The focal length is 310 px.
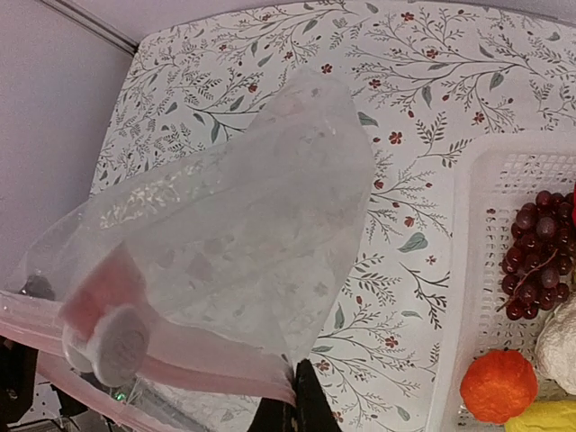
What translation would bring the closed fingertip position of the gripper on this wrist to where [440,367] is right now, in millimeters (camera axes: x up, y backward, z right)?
(-68, -107, 117)

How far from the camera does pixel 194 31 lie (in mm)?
525

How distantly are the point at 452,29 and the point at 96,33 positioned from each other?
0.745 m

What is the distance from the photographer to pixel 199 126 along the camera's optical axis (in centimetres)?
47.2

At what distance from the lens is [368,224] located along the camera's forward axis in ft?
1.125

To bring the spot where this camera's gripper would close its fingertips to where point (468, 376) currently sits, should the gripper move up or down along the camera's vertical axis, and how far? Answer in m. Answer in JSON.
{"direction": "down", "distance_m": 0.104}

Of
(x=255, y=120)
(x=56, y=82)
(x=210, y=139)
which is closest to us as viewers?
(x=255, y=120)

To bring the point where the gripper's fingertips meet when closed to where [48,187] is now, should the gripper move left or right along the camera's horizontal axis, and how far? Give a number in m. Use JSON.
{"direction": "left", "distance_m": 0.537}

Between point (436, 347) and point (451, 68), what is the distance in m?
0.335

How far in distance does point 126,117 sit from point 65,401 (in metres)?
0.578

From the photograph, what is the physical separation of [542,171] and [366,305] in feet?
0.770

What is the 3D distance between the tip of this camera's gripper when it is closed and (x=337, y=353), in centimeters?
27.3

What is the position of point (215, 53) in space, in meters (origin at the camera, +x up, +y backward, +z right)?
(0.287, -0.486, -0.132)

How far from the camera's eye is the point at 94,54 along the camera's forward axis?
0.566 metres

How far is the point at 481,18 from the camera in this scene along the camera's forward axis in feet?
1.003

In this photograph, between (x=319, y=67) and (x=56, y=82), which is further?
(x=56, y=82)

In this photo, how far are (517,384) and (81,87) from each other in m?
0.900

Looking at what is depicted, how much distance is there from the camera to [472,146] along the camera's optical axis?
0.212 m

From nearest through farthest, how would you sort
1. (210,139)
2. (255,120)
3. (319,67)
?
(319,67)
(255,120)
(210,139)

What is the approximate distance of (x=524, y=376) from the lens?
193 mm

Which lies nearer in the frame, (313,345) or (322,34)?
(313,345)

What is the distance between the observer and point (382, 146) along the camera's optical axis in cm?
34.8

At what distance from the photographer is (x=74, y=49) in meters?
0.515

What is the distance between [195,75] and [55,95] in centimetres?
34.9

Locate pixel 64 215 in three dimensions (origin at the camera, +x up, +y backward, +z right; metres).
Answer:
(-0.003, -0.578, -0.520)

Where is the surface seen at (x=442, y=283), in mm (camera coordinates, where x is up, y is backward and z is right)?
(-76, -300, 166)

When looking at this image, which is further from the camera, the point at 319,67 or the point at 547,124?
the point at 319,67
